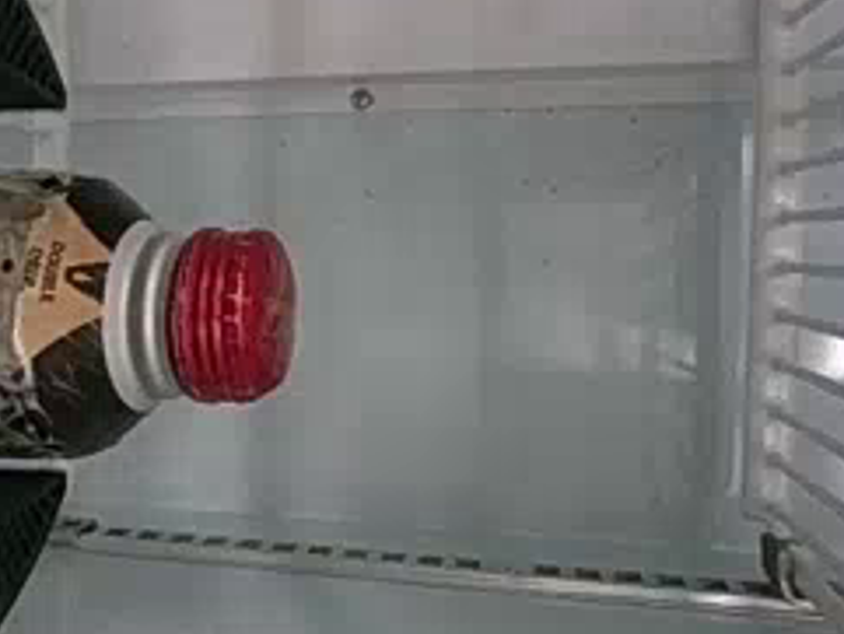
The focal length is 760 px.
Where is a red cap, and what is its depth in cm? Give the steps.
Location: (232, 299)
Endpoints: (226, 402), (237, 231)
Size in the image = √((237 - 226)² + (402 - 231)²) = 171 px
Real size ≈ 3.5 cm
Depth = focal length × real size / size in the image = 760 × 3.5 / 171 = 15.6 cm
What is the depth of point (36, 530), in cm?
15.5
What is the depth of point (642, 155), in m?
0.289
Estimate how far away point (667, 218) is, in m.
0.288
